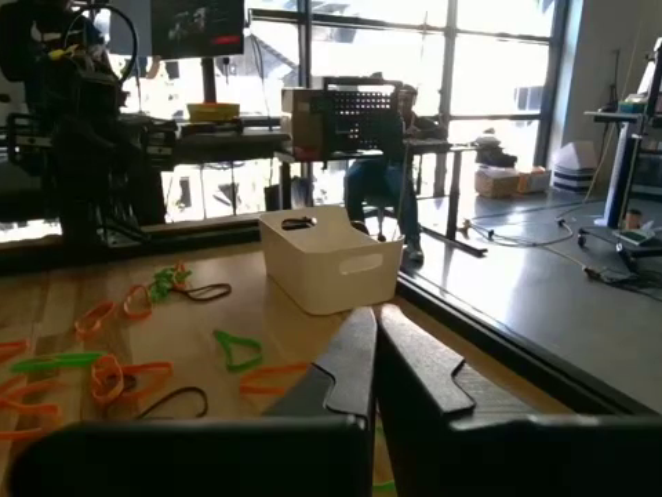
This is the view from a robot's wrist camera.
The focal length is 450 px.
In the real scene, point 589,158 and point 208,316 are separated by 17 ft, point to point.
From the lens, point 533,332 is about 7 ft away.
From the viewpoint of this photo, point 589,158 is 15 ft away.
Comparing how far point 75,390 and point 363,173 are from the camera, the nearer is point 75,390.
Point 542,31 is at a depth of 14 ft.
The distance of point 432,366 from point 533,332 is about 8 ft.
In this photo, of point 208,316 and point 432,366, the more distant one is point 208,316.
